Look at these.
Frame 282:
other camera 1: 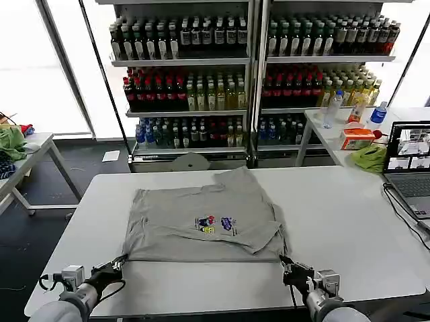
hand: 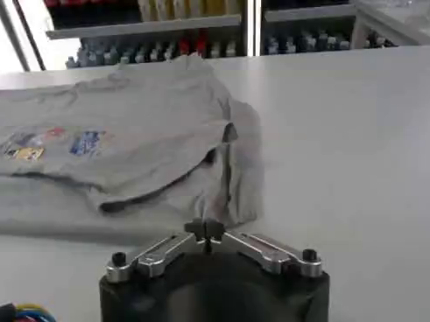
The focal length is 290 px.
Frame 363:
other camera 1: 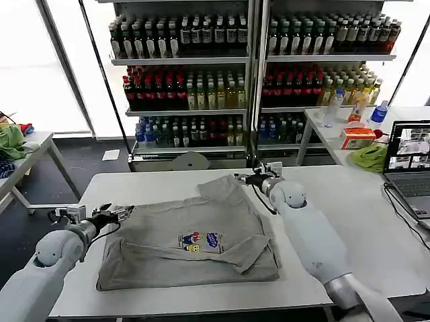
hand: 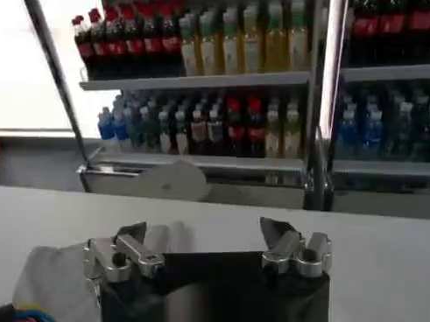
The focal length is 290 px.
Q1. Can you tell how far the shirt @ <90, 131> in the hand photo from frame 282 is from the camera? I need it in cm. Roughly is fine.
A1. Somewhere near 39cm.

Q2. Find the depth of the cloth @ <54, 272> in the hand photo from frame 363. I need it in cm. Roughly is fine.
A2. The cloth @ <54, 272> in the hand photo from frame 363 sits about 29cm away.

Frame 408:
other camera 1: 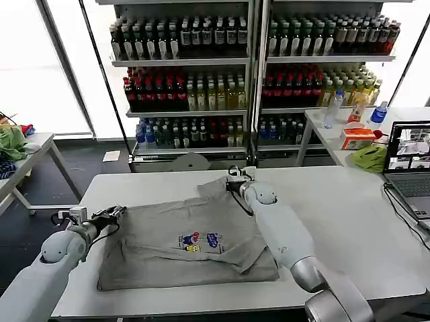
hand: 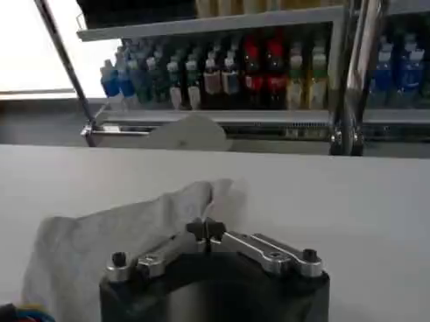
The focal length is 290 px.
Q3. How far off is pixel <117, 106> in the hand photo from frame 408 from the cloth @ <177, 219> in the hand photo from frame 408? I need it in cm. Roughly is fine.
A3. About 108cm, straight-line.

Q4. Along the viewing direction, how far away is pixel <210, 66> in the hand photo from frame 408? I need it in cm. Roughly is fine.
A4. Roughly 102cm.

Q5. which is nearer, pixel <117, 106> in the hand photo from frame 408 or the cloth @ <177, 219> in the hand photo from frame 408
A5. Closer: the cloth @ <177, 219> in the hand photo from frame 408

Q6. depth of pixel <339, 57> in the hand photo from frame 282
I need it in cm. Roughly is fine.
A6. Pixel <339, 57> in the hand photo from frame 282 sits about 56cm away.

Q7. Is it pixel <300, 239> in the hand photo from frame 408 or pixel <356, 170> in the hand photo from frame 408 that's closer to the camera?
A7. Pretty sure it's pixel <300, 239> in the hand photo from frame 408.

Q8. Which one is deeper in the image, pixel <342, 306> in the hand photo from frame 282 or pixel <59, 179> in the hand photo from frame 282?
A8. pixel <59, 179> in the hand photo from frame 282

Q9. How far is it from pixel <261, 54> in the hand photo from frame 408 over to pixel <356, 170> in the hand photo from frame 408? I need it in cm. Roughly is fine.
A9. That's roughly 83cm.

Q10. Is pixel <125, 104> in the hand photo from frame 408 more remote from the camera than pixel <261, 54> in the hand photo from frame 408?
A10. Yes

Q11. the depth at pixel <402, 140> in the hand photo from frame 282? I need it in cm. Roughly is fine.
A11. Depth: 34cm.

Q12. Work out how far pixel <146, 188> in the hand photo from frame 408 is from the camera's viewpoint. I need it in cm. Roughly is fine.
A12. Maybe 27cm.

